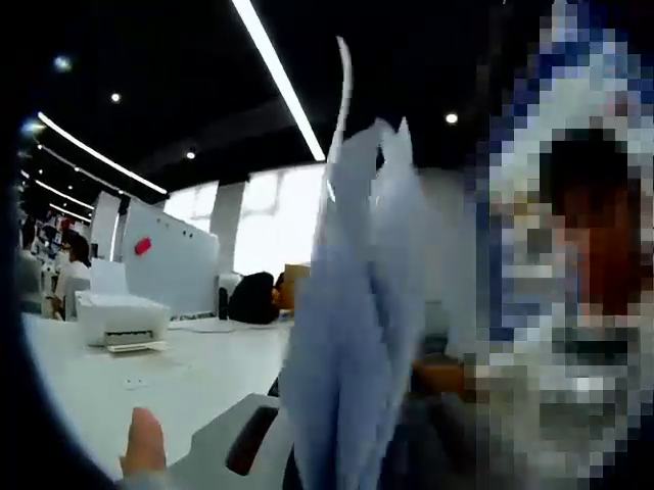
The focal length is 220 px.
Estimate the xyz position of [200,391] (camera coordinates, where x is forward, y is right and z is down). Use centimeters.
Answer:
(33.4, -34.3, 34.3)

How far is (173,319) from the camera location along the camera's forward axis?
3.057 ft

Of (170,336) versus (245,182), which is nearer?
(170,336)

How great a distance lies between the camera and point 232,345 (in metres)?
0.74

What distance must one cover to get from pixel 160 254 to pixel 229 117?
1922mm

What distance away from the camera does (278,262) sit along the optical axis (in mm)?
2709

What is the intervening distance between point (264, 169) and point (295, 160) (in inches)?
23.29

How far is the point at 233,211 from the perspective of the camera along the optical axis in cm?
300.8

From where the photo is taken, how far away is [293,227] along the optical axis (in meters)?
2.82

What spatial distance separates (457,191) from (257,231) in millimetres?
2729

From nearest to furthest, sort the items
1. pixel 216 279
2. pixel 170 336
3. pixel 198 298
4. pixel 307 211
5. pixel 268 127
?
pixel 170 336, pixel 198 298, pixel 216 279, pixel 268 127, pixel 307 211

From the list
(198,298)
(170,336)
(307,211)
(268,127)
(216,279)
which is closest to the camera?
(170,336)

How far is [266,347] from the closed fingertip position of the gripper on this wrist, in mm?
844

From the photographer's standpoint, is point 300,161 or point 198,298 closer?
point 198,298

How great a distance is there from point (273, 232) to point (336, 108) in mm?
1768

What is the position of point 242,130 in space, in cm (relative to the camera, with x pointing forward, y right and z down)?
(218.9, -128.7, -145.6)

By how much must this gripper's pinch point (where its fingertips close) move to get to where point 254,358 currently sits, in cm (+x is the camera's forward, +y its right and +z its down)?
(52.0, -32.0, 35.0)

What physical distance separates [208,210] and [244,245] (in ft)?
3.60

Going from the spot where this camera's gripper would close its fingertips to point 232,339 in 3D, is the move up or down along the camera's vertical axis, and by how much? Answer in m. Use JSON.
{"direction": "down", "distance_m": 0.381}

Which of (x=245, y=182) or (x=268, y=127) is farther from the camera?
(x=245, y=182)

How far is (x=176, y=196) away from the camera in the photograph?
340.5cm

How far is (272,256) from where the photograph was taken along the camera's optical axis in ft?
9.00

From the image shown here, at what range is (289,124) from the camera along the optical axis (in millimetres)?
2191

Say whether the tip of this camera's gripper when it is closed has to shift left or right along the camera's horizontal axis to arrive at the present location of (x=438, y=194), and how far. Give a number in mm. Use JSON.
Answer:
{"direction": "right", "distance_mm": 1145}

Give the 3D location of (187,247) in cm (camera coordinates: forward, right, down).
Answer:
(112.3, -102.3, 0.7)

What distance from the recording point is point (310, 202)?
2.85 metres

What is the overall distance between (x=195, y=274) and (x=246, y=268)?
1.60 meters
